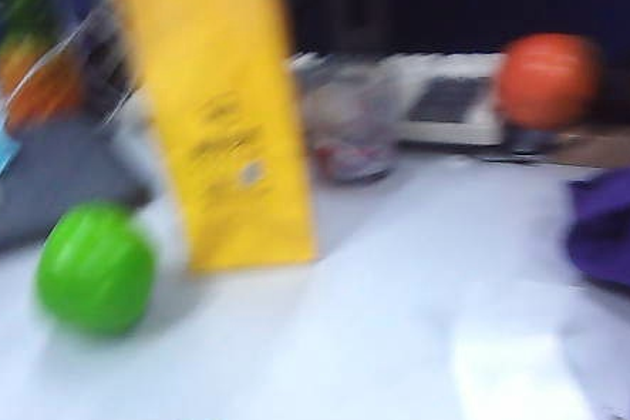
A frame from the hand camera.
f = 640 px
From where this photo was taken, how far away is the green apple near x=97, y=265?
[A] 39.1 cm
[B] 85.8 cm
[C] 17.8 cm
A

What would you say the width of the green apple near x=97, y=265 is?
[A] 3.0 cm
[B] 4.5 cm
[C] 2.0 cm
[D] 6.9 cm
D

